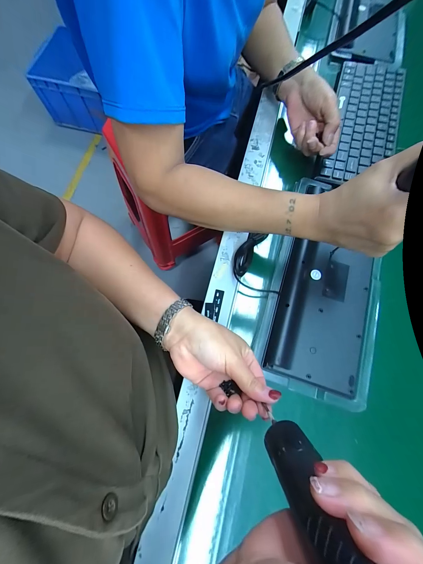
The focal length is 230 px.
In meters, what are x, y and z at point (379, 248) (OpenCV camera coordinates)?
(0.171, -0.034, 0.234)

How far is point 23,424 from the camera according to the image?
0.127 meters

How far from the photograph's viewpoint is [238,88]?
573 millimetres

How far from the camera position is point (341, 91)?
43.9 centimetres

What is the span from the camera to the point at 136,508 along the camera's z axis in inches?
6.40

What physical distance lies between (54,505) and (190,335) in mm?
152

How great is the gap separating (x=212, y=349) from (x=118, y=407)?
0.098 m

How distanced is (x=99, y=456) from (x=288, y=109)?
521 millimetres

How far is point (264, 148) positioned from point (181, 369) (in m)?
0.391

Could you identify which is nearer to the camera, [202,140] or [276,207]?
[276,207]

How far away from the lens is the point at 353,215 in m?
0.227

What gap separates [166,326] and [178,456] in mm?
166

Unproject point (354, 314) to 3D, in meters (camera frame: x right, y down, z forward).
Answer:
(0.202, 0.046, 0.325)

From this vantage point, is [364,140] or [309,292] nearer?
[309,292]

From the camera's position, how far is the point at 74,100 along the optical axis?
1.238 m

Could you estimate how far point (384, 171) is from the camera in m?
0.214

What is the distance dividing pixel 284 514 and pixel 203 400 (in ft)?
0.512

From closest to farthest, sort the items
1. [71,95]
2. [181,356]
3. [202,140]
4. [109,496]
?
1. [109,496]
2. [181,356]
3. [202,140]
4. [71,95]

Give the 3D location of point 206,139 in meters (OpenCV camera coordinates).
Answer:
(-0.012, -0.320, 0.516)

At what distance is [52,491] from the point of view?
4.78 inches

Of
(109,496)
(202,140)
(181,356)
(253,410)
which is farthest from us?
(202,140)

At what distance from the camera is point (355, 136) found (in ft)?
1.342
